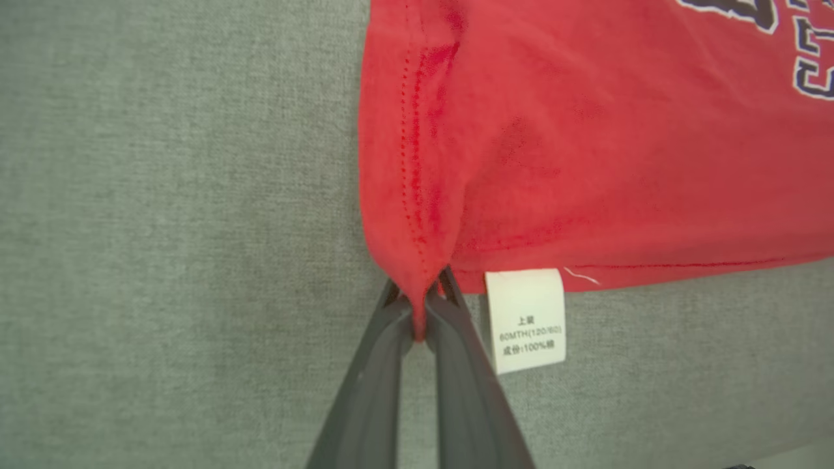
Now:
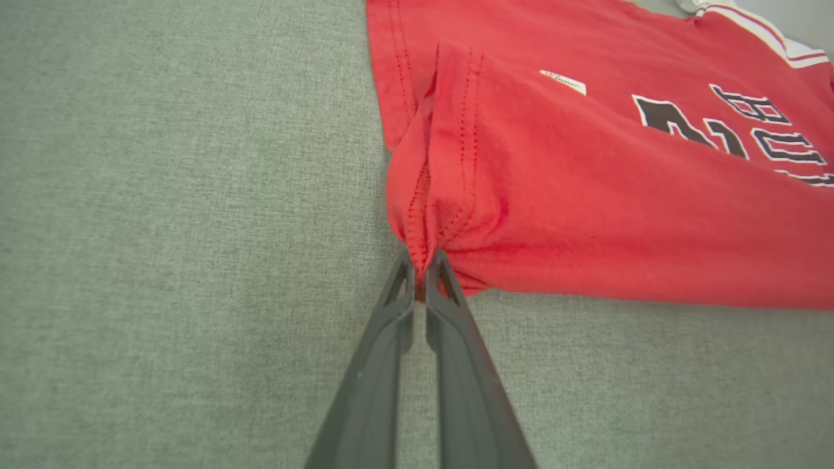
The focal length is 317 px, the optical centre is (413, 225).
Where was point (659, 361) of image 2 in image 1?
[636, 322]
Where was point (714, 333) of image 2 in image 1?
[705, 291]
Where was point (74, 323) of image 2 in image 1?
out of view
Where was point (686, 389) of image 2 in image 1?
[663, 352]
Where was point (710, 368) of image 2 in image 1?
[694, 329]
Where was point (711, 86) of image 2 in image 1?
out of view
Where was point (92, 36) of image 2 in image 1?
out of view
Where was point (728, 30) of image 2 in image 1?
out of view
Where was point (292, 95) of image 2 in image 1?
out of view
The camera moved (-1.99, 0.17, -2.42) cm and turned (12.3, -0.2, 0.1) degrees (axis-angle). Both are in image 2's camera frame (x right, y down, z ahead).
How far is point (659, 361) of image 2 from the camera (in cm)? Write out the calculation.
Same point in image 1: (636, 322)
Lens distortion: too large to triangulate
Depth ≈ 12.4 cm
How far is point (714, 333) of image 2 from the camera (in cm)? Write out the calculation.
Same point in image 1: (705, 291)
Lens distortion: too large to triangulate
Depth ≈ 13.2 cm
